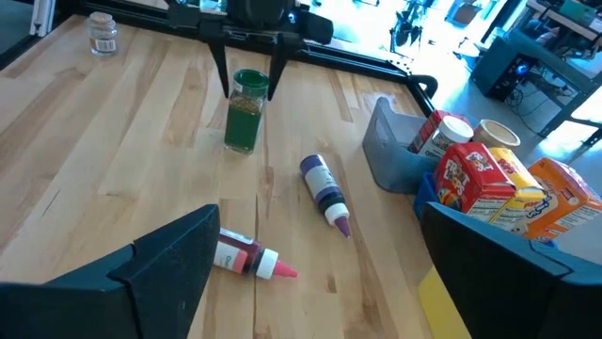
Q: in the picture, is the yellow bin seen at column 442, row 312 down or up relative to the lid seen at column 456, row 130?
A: down
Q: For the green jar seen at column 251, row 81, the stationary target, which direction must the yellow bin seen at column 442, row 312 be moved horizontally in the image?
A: left
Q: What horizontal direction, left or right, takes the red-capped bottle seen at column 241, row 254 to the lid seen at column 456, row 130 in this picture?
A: right
